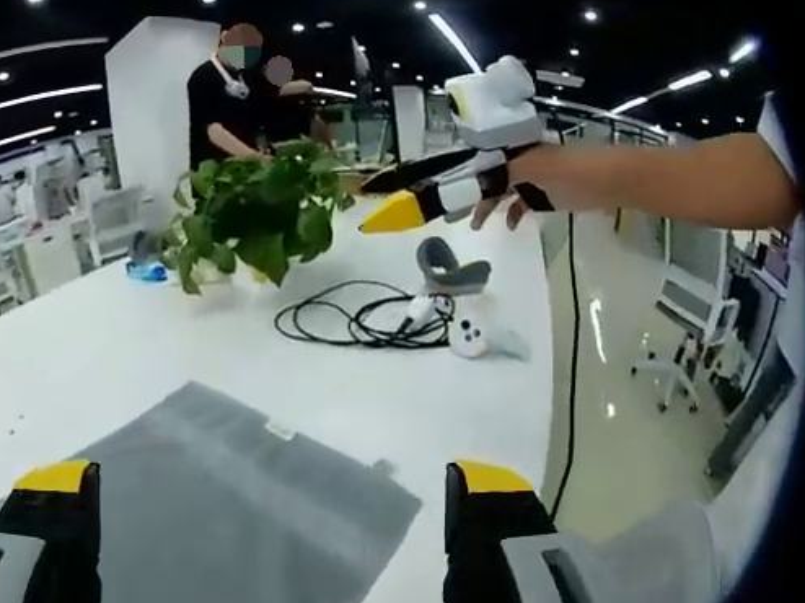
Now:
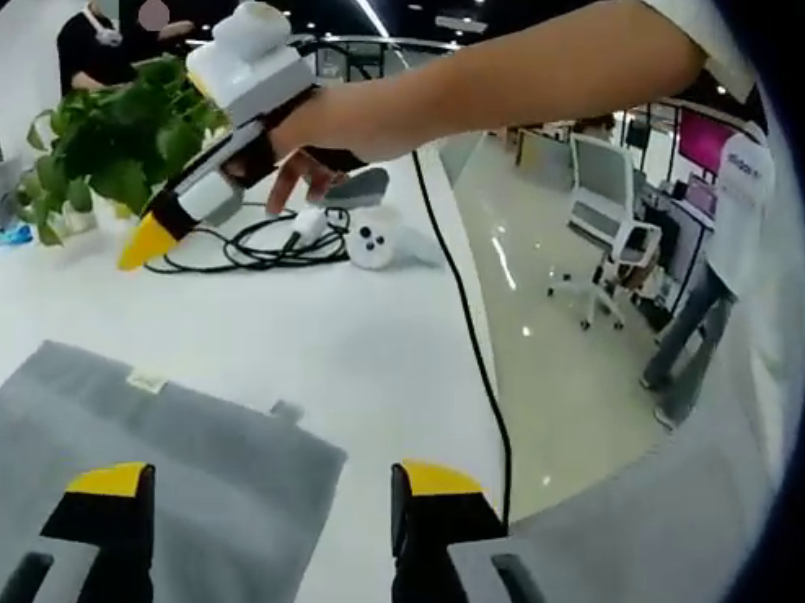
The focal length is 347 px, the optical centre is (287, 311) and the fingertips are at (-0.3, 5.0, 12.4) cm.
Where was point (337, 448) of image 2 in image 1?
[416, 497]
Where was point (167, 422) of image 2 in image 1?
[294, 464]
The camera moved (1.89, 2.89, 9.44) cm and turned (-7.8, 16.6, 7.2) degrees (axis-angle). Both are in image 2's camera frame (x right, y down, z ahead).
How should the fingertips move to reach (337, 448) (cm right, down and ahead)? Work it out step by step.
Match in image 1: (416, 497)
Lens distortion: too large to triangulate
Depth ≈ 23.1 cm
Right of the camera ≈ 3.5 cm
Down from the camera ≈ 9.7 cm
Offset = (right, down, depth) - fingertips = (3.5, 9.7, 23.1) - (-0.3, 5.0, 12.4) = (3.8, 4.7, 10.7) cm
Between the fingers? no
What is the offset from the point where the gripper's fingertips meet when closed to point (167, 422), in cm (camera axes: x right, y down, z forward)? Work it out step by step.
Match in image 1: (294, 464)
Lens distortion: too large to triangulate
Depth ≈ 25.2 cm
Right of the camera ≈ -9.5 cm
Down from the camera ≈ 8.8 cm
Offset = (right, down, depth) - fingertips = (-9.5, 8.8, 25.2) - (-0.3, 5.0, 12.4) = (-9.2, 3.8, 12.8) cm
Between the fingers? no
